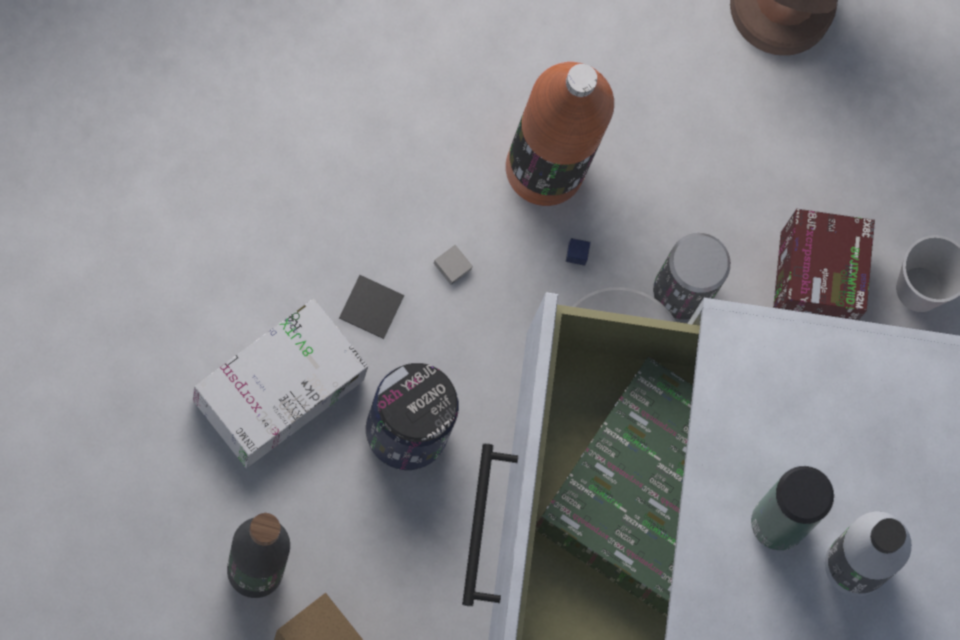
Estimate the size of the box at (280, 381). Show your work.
Real size ≈ 16.7 cm
Endpoints: (216, 430), (342, 335)
Size in pixels = √((342 - 216)² + (430 - 335)²) = 158 px
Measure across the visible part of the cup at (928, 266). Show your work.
Real size ≈ 8.0 cm
Endpoints: (928, 236), (928, 310)
Size in pixels = 310 - 236 = 74 px
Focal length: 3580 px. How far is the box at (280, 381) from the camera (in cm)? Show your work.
Depth = focal length × real size / size in pixels = 3580 × 16.7 / 158 = 378.4 cm
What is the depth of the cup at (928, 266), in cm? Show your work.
Depth = focal length × real size / size in pixels = 3580 × 8.0 / 74 = 387.0 cm
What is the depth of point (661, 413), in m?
3.445
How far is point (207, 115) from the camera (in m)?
3.899
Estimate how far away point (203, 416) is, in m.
3.814
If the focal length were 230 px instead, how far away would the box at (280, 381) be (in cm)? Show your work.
Depth = focal length × real size / size in pixels = 230 × 16.7 / 158 = 24.3 cm
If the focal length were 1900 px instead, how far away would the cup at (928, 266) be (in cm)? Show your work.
Depth = focal length × real size / size in pixels = 1900 × 8.0 / 74 = 205.4 cm
